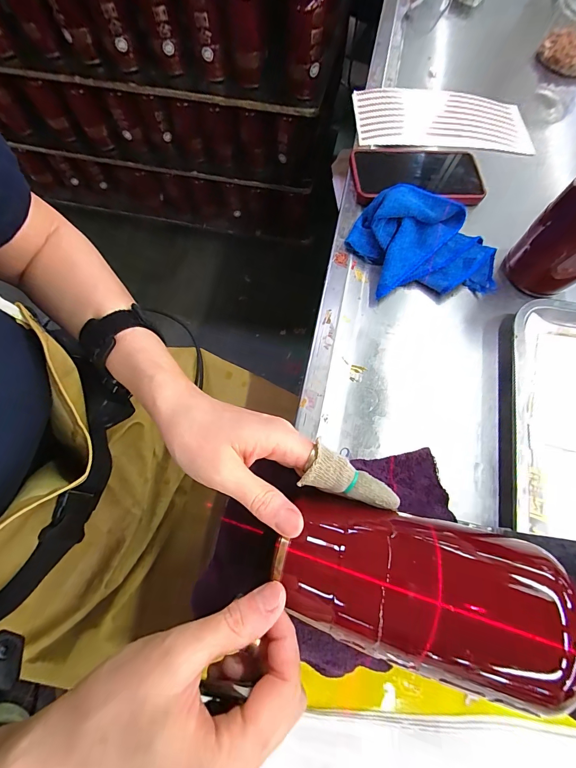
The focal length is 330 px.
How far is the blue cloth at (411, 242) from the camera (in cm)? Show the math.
Opposite edges: (346, 248), (494, 248)
Real span ≈ 16.7 cm
Apparent span = 494 − 346 = 148 px
Depth = focal length × real span ÷ apparent span = 330 × 16.7 ÷ 148 = 37.2 cm
